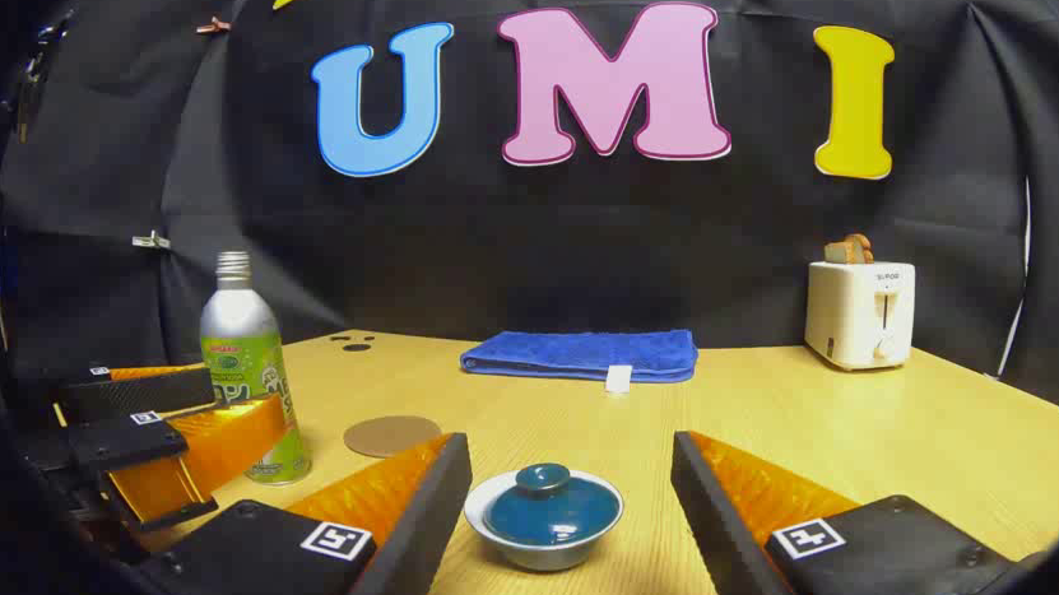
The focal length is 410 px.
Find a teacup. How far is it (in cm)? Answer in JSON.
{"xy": [543, 520], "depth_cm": 15.3}
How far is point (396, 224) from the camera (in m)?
0.761
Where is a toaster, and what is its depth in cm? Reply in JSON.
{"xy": [859, 314], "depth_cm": 45.8}
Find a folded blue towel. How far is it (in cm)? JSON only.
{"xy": [583, 356], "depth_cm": 63.3}
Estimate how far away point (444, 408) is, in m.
0.443
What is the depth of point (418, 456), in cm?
12.3
